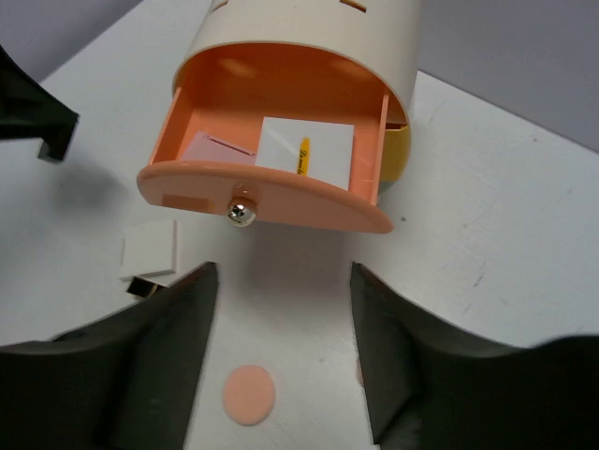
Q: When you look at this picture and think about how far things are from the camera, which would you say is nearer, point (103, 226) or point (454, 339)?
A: Point (454, 339).
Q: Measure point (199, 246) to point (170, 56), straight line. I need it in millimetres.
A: 394mm.
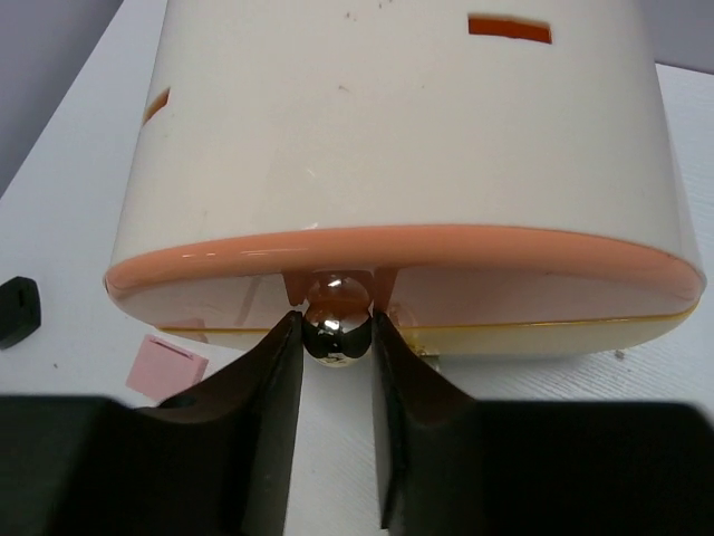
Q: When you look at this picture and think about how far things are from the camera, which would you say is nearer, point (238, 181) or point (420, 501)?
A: Point (420, 501).
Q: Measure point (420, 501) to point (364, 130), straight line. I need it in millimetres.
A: 81mm.
